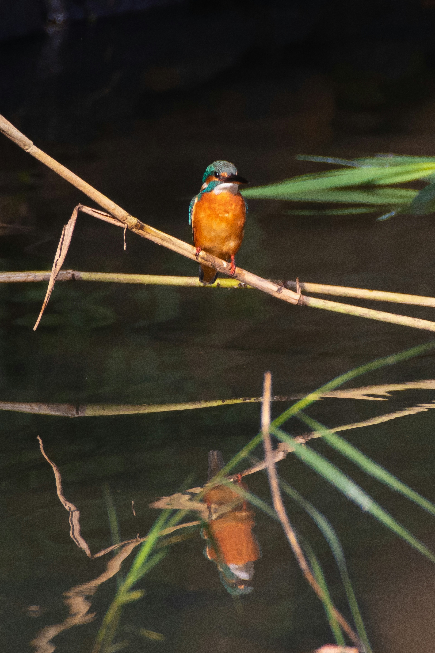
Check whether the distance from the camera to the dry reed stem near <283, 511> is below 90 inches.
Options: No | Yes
Yes
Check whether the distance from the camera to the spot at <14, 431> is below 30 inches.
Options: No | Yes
No
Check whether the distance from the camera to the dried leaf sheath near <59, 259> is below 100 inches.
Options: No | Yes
Yes
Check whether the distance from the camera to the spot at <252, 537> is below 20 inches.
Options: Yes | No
No
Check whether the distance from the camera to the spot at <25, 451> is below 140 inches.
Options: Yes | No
Yes
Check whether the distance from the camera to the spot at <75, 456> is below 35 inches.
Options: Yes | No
No
